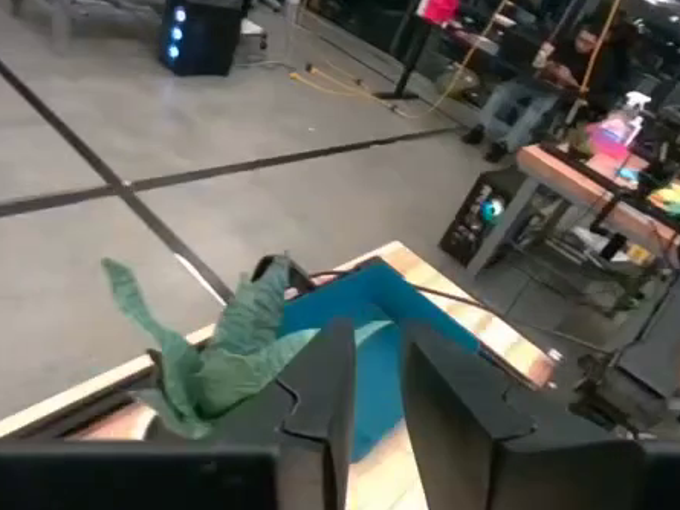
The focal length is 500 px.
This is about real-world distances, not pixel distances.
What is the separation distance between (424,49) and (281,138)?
2304 mm

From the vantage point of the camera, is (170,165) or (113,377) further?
(170,165)

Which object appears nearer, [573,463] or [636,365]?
[573,463]

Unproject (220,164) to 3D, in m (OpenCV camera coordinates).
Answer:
(-0.643, -0.490, 2.664)

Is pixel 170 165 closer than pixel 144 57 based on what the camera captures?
Yes

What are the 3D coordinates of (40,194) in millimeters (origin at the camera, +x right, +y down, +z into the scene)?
(-1210, -244, 1975)

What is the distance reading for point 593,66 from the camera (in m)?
3.750

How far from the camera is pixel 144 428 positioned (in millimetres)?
397

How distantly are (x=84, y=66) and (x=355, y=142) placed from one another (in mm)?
1804

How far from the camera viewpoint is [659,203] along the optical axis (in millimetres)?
1718

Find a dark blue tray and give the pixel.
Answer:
(375, 342)

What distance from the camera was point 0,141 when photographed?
7.049ft

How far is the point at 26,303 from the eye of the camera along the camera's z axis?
5.114 feet

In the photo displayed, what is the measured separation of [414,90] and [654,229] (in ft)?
12.053

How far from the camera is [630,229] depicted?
1646 millimetres

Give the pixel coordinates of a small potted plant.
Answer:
(226, 350)

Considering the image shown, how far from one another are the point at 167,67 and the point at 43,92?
3.325 feet

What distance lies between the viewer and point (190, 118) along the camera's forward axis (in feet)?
9.733

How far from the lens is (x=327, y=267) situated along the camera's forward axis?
2263 mm
